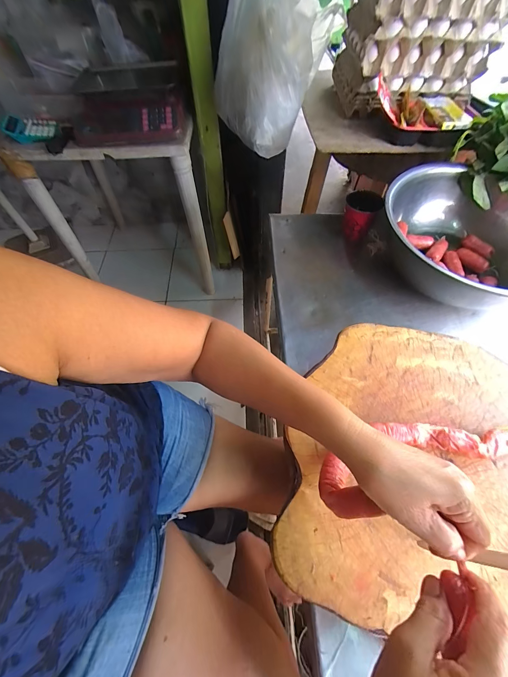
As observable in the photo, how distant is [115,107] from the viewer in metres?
0.86

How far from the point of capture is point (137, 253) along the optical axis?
63.60 inches

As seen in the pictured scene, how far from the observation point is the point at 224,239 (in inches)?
53.70

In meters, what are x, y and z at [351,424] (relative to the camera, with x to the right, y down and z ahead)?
(0.087, 0.076, 0.251)

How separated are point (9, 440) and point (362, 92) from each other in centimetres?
91.7

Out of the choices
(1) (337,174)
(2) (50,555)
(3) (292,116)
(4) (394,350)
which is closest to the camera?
(2) (50,555)

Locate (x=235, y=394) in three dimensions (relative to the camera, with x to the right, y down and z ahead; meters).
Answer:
(-0.022, 0.068, 0.344)

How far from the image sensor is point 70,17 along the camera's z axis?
96.3 cm

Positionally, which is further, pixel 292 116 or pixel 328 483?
pixel 292 116

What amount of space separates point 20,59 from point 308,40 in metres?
1.12

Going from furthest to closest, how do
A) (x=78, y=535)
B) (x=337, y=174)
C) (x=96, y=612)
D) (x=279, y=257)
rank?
1. (x=337, y=174)
2. (x=279, y=257)
3. (x=96, y=612)
4. (x=78, y=535)

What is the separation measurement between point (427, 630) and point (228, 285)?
1.43 meters

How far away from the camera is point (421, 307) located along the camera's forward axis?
59.0 centimetres

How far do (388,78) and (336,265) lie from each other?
0.46 m

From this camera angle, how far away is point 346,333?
44.9cm

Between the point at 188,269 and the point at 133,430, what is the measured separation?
4.694ft

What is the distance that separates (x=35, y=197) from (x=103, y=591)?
4.128ft

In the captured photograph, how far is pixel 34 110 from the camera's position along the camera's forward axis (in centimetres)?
100.6

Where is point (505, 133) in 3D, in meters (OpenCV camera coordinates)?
(0.495, -0.404, 0.558)

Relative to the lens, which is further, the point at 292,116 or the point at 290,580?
the point at 292,116

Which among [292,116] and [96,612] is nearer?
[96,612]

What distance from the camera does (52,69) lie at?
101.6cm

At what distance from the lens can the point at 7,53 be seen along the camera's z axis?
41.23 inches
